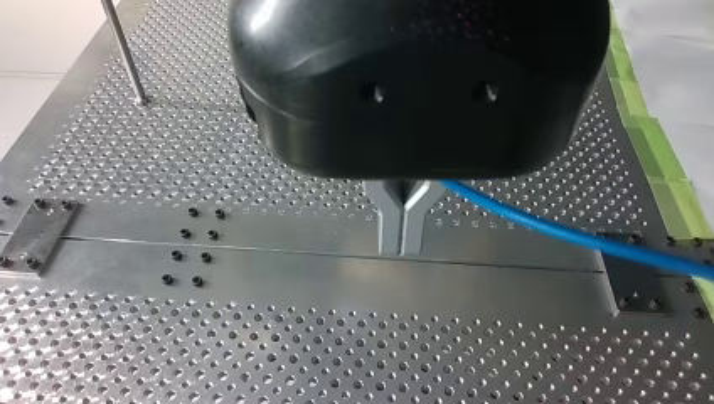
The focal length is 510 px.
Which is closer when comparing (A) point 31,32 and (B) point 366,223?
(B) point 366,223

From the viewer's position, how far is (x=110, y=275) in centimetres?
51.9

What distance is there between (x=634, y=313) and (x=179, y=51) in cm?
70.6

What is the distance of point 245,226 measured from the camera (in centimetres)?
56.5

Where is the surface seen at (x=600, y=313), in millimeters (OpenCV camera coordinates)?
(232, 94, 502)

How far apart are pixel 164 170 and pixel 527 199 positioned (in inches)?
17.11

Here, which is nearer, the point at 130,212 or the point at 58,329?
the point at 58,329

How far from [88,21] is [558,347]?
1745 millimetres

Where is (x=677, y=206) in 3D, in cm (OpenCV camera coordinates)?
(36.6, -1.4, 59.7)

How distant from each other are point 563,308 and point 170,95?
571 millimetres

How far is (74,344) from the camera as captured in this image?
0.472 metres

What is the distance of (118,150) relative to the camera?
639mm

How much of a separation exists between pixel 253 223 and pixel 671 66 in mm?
683

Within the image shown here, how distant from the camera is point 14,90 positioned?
5.799 ft

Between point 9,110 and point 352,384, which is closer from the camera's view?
point 352,384

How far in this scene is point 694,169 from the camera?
0.638 meters

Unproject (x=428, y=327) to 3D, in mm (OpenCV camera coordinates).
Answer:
(63, 105, 491)

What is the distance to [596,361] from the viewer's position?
1.544ft

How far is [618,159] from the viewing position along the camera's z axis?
2.122 ft

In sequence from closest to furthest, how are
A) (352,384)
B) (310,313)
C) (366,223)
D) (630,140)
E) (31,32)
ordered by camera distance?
(352,384) < (310,313) < (366,223) < (630,140) < (31,32)

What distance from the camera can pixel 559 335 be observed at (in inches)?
19.13

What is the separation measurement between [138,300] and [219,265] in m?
0.082

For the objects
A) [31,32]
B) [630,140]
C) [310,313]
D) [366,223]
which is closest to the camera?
[310,313]
